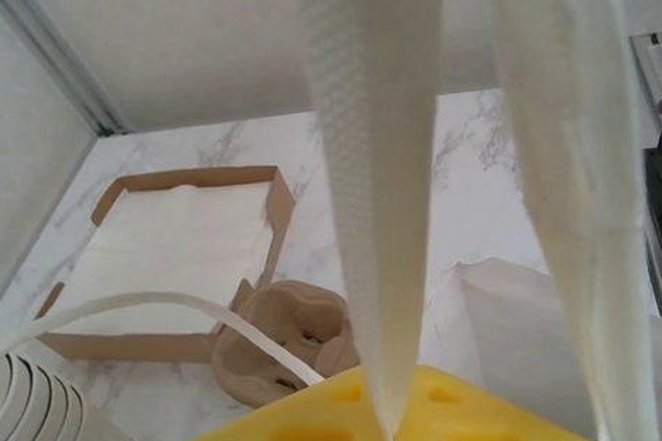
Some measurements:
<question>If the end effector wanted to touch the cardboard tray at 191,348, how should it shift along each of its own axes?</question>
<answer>left: 18.6 cm, down: 26.6 cm and forward: 31.0 cm</answer>
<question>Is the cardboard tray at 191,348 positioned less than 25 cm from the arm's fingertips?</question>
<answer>no</answer>
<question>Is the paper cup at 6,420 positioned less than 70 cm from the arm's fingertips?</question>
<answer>yes</answer>
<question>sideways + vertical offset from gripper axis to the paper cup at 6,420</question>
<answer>left: 23.4 cm and down: 18.8 cm</answer>
